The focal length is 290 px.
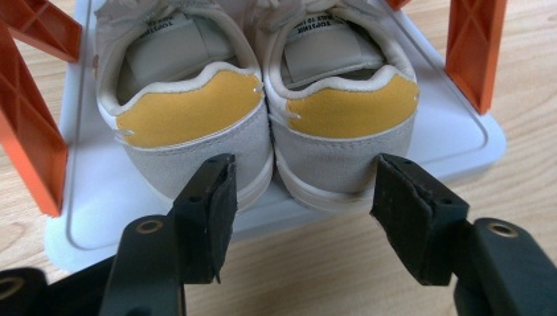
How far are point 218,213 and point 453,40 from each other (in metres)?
0.181

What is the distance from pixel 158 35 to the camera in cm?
10.2

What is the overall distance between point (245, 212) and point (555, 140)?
19.1 cm

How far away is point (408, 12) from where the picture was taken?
0.788ft

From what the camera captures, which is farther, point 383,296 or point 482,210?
point 482,210

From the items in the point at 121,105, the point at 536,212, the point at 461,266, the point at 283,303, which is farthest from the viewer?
the point at 536,212

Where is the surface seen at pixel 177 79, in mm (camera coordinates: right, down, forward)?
(-35, -27, 101)

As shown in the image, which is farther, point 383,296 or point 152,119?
point 383,296

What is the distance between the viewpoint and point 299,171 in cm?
11.0

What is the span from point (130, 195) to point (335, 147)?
4.24 inches

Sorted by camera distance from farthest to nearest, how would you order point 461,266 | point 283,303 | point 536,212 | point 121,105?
1. point 536,212
2. point 283,303
3. point 121,105
4. point 461,266

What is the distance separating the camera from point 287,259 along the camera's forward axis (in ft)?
0.449

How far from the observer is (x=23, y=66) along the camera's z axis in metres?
0.133

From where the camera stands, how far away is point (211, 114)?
8.9cm

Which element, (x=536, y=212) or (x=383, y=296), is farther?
(x=536, y=212)

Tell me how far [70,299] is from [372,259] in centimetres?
11.9

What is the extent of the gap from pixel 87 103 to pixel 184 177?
0.118 m

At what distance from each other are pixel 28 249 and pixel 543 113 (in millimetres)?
305

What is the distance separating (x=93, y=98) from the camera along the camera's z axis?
176mm

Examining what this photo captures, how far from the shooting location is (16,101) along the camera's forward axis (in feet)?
0.405

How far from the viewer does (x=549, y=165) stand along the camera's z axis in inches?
6.49

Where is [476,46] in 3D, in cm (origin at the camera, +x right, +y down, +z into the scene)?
(11.2, -6.3, 16.1)

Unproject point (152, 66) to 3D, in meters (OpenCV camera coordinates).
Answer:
(-0.044, -0.032, 0.100)
